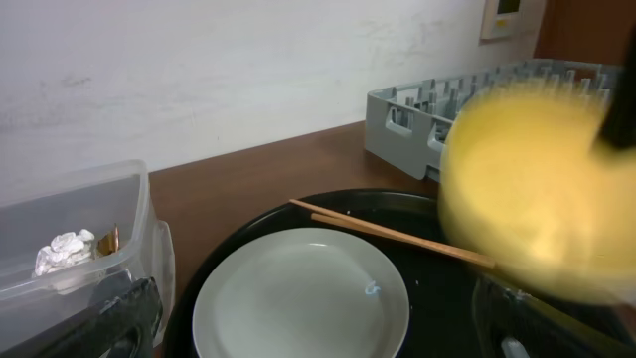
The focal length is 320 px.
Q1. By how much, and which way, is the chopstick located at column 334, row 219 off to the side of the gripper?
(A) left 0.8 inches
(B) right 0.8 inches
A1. (B) right 0.8 inches

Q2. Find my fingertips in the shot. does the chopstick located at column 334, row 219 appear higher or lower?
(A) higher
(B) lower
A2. (A) higher

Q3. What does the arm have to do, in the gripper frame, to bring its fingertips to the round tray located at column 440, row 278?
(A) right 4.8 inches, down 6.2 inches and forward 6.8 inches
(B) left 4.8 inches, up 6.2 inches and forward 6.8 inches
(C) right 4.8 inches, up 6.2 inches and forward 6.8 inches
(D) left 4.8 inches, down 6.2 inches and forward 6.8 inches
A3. (A) right 4.8 inches, down 6.2 inches and forward 6.8 inches

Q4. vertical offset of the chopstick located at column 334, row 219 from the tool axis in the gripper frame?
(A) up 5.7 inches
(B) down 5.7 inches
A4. (B) down 5.7 inches

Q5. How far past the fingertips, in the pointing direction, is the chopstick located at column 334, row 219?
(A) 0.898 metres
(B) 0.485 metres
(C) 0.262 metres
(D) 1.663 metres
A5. (C) 0.262 metres

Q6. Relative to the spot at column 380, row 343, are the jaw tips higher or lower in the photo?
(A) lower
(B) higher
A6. (B) higher

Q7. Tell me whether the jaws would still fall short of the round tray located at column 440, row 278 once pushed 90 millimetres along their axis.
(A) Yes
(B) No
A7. (A) Yes

